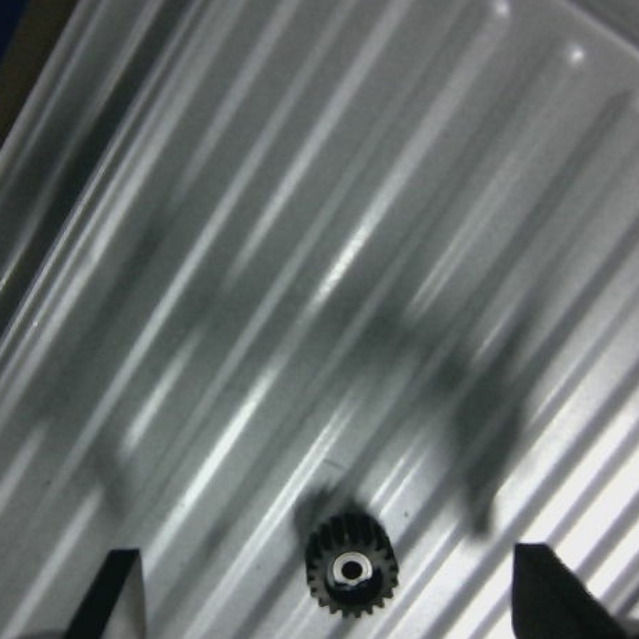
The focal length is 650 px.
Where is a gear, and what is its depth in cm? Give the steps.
Position in the image: (349, 554)
Edges: (352, 514), (352, 614)
Size in pixels = 614 - 514 = 100 px
Actual size ≈ 2.2 cm
Distance from the camera = focal length × actual size / size in pixels = 650 × 2.2 / 100 = 14.3 cm
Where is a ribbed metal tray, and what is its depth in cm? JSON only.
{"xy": [293, 261], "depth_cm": 14.8}
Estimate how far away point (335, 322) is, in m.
0.15
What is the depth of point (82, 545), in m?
0.16
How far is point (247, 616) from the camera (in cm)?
16.3
